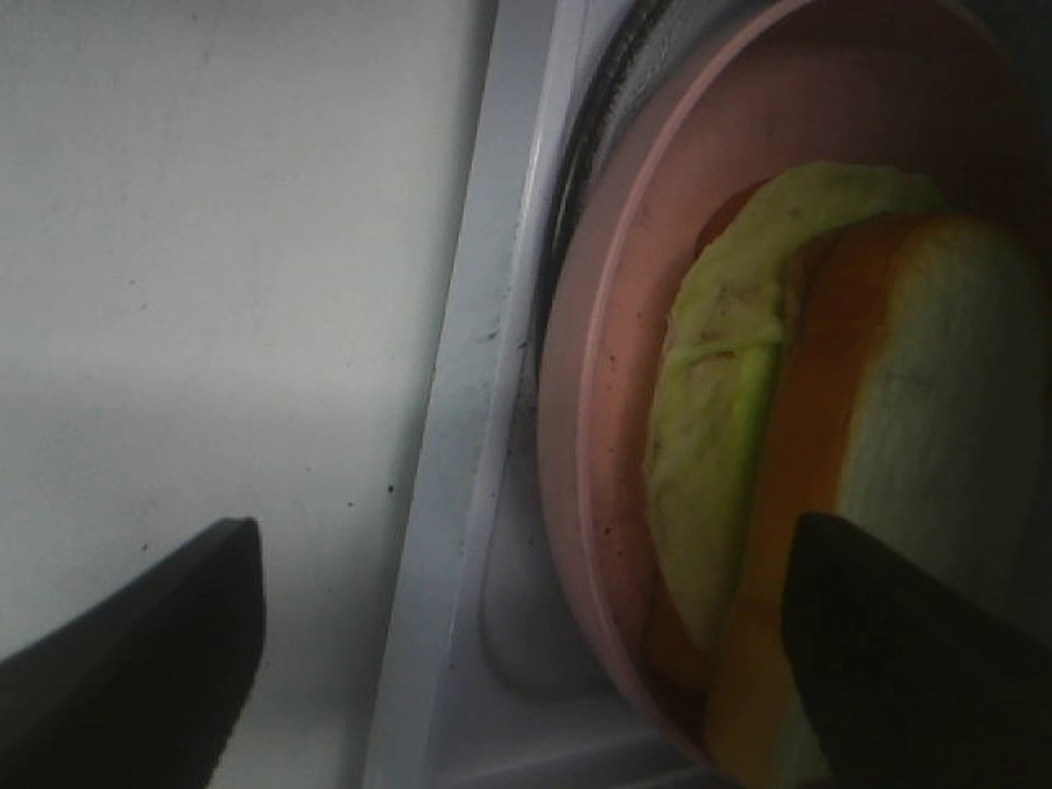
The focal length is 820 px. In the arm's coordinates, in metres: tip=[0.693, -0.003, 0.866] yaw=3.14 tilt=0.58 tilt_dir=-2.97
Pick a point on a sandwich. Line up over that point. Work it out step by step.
Sandwich: at (855, 477)
Spot straight below the gripper: (273, 381)
Gap right in the image ≈ 0.094 m
Gap up in the image ≈ -0.010 m
Image right, in the arm's axes = (cos(yaw), sin(yaw)) = (cos(3.14), sin(3.14)) = (-1.000, 0.002)
Image up, in the arm's axes = (-sin(yaw), cos(yaw)) = (-0.002, -1.000)
Move = gap right × image right + gap up × image up = 0.094 × (-1.000, 0.002) + (-0.010) × (-0.002, -1.000) = (-0.094, 0.010) m
Target = tip + move = (0.693, -0.003) + (-0.094, 0.010) = (0.599, 0.007) m
Distance to move = √((-0.094)² + 0.010²) = 0.095 m
Lined up already (within 0.02 m)? 0.095 ≥ 0.02, so no
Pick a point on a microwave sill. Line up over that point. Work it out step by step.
Microwave sill: at (469, 493)
Spot straight below the gripper: (273, 381)
Gap right in the image ≈ 0.030 m
Gap up in the image ≈ -0.020 m
Image right, in the arm's axes = (cos(yaw), sin(yaw)) = (cos(3.14), sin(3.14)) = (-1.000, 0.002)
Image up, in the arm's axes = (-sin(yaw), cos(yaw)) = (-0.002, -1.000)
Move = gap right × image right + gap up × image up = 0.030 × (-1.000, 0.002) + (-0.020) × (-0.002, -1.000) = (-0.030, 0.020) m
Target = tip + move = (0.693, -0.003) + (-0.030, 0.020) = (0.663, 0.017) m
Distance to move = √((-0.030)² + 0.020²) = 0.036 m
Lined up already (within 0.02 m)? 0.036 ≥ 0.02, so no
